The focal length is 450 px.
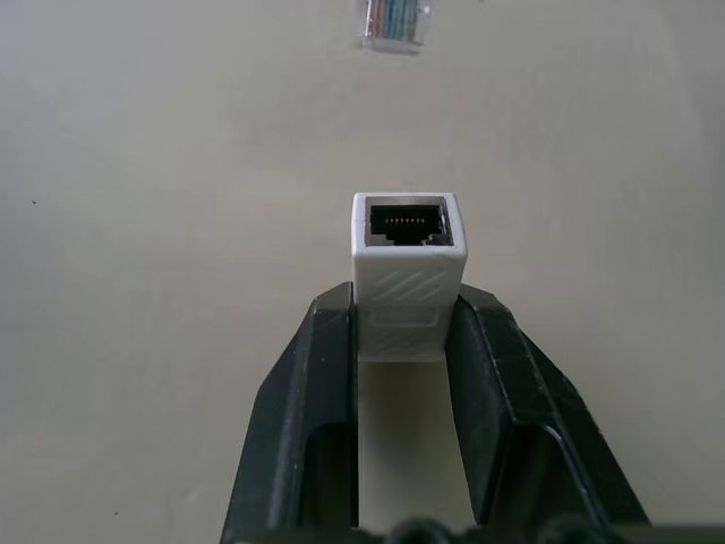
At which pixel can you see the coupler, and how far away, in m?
[406,255], 0.079 m

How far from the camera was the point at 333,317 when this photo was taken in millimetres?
77

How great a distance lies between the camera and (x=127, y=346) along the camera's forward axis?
0.103 metres

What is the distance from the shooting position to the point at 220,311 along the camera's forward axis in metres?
0.109

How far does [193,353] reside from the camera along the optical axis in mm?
104

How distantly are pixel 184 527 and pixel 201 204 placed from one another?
0.079 metres

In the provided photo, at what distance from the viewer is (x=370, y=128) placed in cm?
14.5

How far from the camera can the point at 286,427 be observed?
6.2 cm

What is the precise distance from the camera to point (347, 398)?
0.062m

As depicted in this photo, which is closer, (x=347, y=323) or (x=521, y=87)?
(x=347, y=323)

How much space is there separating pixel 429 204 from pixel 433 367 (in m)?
0.038

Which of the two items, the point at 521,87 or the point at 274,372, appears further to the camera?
the point at 521,87

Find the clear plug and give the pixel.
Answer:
(392, 24)

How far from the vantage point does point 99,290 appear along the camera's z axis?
10.9cm

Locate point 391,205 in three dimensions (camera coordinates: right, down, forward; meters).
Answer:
(0.005, -0.013, 0.085)

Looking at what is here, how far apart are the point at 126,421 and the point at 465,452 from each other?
0.071 metres

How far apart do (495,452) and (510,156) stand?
0.353 feet

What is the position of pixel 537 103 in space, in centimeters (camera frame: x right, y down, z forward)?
(6.2, -6.1, 15.8)

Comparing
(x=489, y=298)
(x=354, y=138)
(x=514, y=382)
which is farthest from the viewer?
(x=354, y=138)
